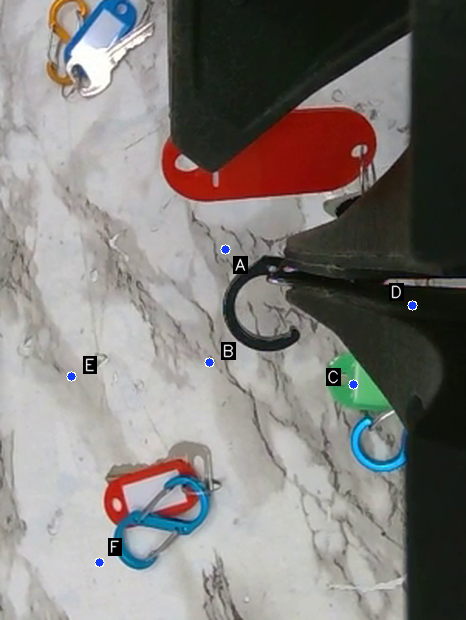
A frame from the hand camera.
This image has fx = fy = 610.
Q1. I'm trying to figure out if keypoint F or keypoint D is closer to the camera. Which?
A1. keypoint D

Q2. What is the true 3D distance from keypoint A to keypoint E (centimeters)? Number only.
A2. 9.9

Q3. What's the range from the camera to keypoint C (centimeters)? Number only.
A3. 25.0

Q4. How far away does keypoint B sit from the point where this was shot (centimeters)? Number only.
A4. 27.6

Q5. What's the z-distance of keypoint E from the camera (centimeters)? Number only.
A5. 30.1

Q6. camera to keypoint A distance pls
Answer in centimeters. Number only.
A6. 27.7

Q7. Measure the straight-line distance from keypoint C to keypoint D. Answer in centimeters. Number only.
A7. 17.9

